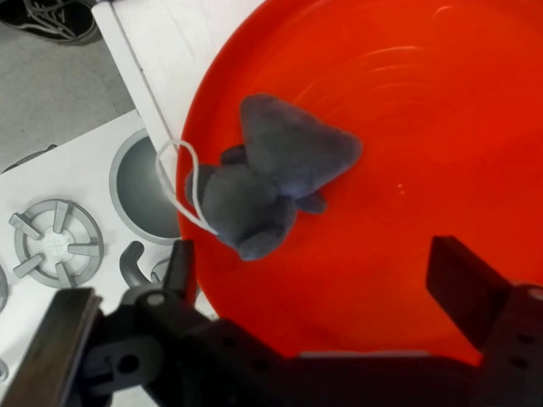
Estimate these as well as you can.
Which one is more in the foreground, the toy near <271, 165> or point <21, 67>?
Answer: the toy near <271, 165>
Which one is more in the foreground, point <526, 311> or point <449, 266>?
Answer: point <526, 311>
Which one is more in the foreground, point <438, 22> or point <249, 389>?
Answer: point <249, 389>
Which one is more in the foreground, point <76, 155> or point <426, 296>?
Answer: point <426, 296>
